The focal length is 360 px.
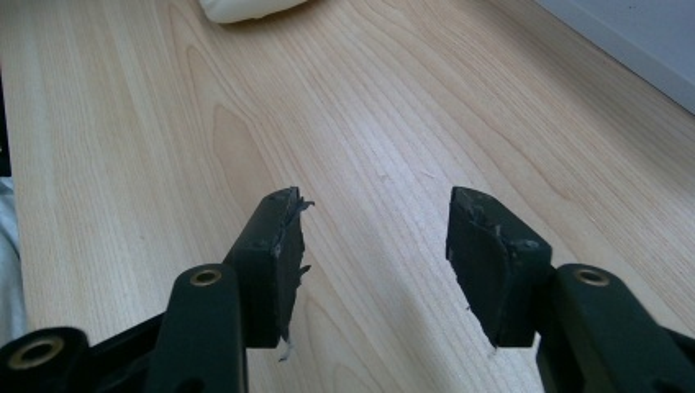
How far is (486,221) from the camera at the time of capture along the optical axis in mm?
82

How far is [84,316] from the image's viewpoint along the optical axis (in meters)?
0.170

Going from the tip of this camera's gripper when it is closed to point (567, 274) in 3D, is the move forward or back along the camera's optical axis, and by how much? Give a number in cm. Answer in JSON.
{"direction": "back", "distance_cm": 4.4}

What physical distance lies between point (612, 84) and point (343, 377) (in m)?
0.202

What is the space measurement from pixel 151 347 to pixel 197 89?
191 mm

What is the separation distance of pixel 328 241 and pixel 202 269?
0.102 m

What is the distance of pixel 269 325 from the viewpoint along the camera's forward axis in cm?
7.4

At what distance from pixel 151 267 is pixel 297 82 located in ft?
0.426

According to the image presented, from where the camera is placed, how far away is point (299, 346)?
15.4 centimetres

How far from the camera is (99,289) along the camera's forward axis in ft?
0.575

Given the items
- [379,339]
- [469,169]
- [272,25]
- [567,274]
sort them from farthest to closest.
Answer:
[272,25] > [469,169] > [379,339] > [567,274]

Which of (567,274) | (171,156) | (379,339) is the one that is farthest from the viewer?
(171,156)

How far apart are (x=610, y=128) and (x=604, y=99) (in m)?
0.019

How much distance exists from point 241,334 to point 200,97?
0.195 meters

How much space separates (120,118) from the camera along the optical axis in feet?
0.718

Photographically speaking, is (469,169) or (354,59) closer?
(469,169)

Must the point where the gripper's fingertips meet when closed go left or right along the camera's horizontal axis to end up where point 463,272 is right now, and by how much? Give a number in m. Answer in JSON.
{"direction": "right", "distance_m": 0.022}

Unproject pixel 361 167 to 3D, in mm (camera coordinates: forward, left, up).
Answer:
(186, -8, 15)

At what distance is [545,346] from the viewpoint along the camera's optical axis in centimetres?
7.0

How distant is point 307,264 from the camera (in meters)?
0.168

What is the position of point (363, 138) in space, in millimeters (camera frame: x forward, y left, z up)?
(193, -9, 31)

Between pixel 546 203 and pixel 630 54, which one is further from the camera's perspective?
pixel 630 54

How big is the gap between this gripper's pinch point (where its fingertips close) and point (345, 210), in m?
0.066

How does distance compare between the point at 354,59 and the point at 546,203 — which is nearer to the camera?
the point at 546,203

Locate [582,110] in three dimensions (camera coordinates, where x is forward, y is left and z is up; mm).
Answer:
(185, -123, 45)

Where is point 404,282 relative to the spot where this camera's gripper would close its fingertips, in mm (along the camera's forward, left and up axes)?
(48, -17, -32)

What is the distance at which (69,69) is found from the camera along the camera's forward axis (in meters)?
0.242
